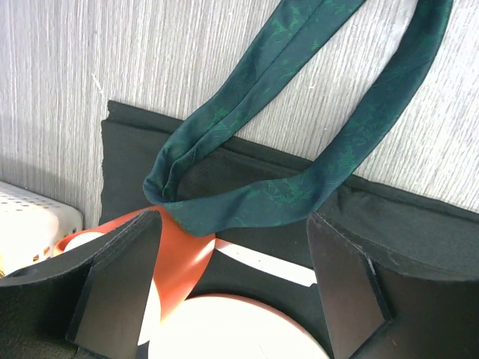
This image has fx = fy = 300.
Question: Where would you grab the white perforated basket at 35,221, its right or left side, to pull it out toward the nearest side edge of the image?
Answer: Left.

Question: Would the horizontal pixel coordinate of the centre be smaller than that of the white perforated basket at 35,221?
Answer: No.

